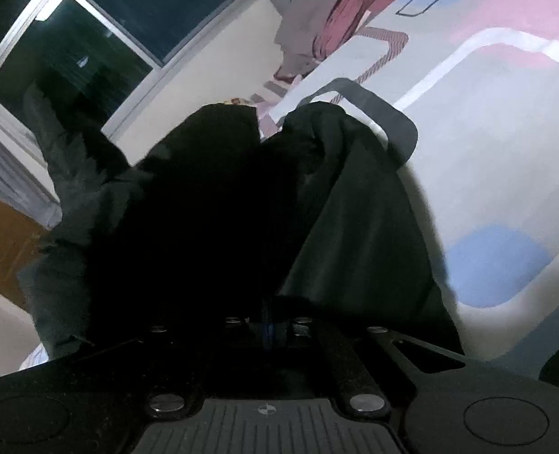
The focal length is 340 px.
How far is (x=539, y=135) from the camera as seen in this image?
0.193 m

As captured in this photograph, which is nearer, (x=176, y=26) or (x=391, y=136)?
(x=391, y=136)

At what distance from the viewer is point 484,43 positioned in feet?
0.946

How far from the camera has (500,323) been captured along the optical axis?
0.156 metres

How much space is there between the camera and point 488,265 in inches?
7.07

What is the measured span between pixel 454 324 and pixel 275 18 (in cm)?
190.6

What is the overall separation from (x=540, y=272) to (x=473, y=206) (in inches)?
2.92

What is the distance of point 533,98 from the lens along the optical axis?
211mm

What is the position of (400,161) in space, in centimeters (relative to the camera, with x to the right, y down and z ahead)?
(11.2, -5.9, 29.5)

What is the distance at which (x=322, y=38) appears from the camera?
1.149 meters

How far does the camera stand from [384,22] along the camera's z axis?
487mm

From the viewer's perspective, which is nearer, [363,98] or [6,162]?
[363,98]

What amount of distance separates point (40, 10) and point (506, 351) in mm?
2228

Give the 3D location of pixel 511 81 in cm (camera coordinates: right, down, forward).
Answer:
(21.6, -13.2, 23.8)

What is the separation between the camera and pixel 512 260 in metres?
0.169

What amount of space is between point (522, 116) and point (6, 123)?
2.290m

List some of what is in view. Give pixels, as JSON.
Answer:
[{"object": "jacket", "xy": [231, 218]}]
